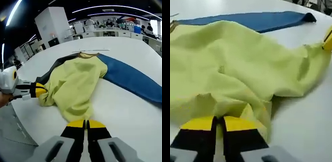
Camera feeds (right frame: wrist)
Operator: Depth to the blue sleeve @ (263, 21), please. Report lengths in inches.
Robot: Around 13.3 in.
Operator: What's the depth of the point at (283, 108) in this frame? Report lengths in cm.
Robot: I'd say 17.1 cm.
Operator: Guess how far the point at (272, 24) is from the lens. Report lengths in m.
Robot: 0.327 m.
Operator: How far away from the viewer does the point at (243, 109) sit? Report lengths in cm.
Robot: Looks like 12.8 cm.
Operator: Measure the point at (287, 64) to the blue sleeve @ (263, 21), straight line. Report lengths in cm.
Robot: Approximately 20.7 cm.
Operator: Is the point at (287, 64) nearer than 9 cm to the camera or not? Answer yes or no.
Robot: no
